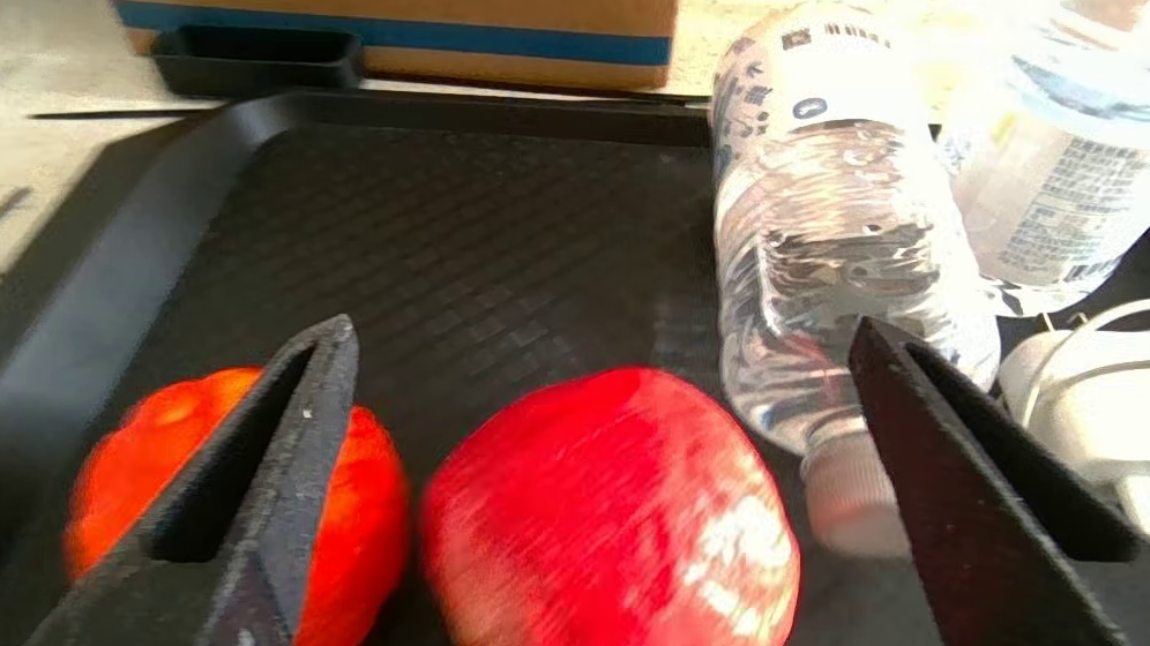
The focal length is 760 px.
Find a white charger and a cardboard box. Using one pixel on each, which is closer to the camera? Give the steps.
White charger: pixel (1120, 423), depth ≈ 19.9 cm
Cardboard box: pixel (539, 14), depth ≈ 35.1 cm
Comparison: 19.9 < 35.1
Answer: white charger
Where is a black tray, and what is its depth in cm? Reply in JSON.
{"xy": [483, 222], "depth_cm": 29.8}
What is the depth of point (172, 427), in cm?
17.0
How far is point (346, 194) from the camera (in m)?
0.309
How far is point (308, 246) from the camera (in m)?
0.293
